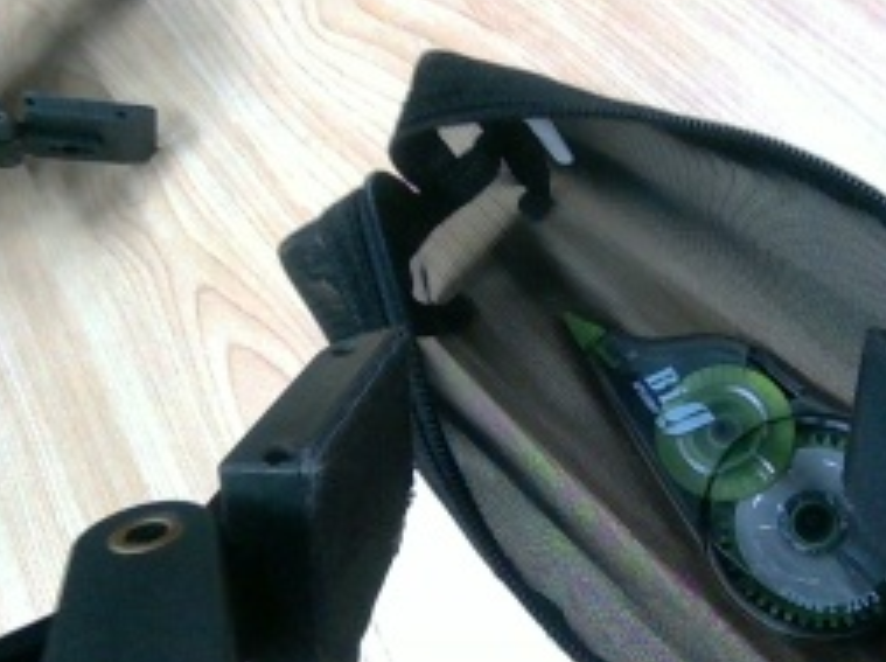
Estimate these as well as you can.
Find the true width of the green correction tape at column 740, row 436. Use a full sentence. Answer: The breadth of the green correction tape at column 740, row 436 is about 42 mm.
Give the 3D distance separating the green correction tape at column 740, row 436 and the black pouch at column 642, row 218. Use a full sentence. Answer: A string stretched from the green correction tape at column 740, row 436 to the black pouch at column 642, row 218 would measure 64 mm.
Give me the longest visible dimension of the green correction tape at column 740, row 436. Use a full sentence. Answer: From one end to the other, the green correction tape at column 740, row 436 is roughly 77 mm.
